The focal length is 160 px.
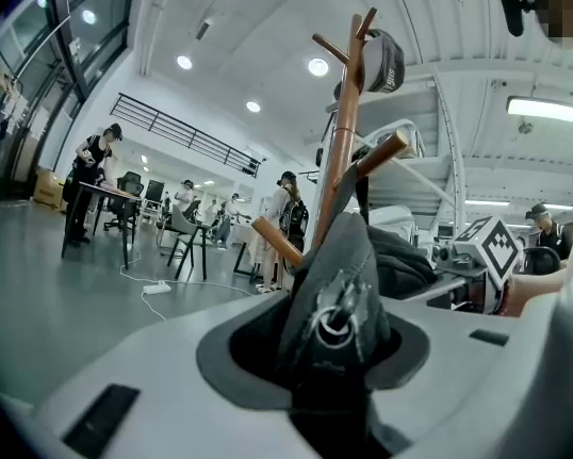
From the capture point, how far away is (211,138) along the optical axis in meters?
5.075

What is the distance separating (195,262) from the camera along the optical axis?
7.758 ft

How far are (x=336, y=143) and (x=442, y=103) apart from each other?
69.4 centimetres

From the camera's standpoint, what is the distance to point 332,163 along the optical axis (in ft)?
0.660

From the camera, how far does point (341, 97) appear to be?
0.675ft

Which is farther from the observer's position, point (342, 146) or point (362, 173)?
point (342, 146)

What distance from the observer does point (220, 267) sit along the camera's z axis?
249.0 centimetres

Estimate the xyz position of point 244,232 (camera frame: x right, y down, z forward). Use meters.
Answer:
(-0.569, 0.047, 2.172)

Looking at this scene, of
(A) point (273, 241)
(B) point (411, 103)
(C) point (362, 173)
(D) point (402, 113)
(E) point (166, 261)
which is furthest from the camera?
(E) point (166, 261)

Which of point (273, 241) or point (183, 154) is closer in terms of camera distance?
point (273, 241)

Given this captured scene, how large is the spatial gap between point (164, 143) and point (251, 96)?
3.293 metres

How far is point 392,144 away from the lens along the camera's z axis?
0.107 metres

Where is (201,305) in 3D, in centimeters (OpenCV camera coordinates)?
(-74.4, 66.4, 130.1)

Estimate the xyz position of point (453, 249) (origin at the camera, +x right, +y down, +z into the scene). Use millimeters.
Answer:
(233, 36, 158)

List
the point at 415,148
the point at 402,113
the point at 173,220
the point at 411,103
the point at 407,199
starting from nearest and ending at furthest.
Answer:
1. the point at 415,148
2. the point at 411,103
3. the point at 402,113
4. the point at 407,199
5. the point at 173,220

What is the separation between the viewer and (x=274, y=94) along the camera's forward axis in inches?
166.70

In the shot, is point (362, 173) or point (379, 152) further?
point (362, 173)

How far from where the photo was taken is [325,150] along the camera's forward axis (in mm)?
733

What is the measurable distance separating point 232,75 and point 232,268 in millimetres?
5522

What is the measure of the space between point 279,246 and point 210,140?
6440 millimetres

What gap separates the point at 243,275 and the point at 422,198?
2.384 m

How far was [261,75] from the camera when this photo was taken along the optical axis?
11.635 ft

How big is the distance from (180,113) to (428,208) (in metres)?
6.615
